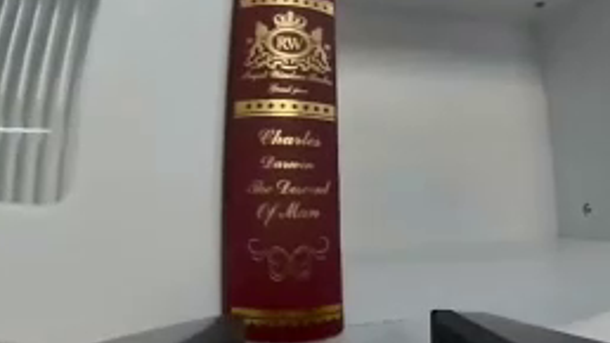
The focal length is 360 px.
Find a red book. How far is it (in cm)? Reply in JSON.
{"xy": [287, 98], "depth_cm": 14.0}
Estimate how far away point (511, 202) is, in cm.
42.4
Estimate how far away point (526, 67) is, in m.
0.463
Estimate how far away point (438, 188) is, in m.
0.412
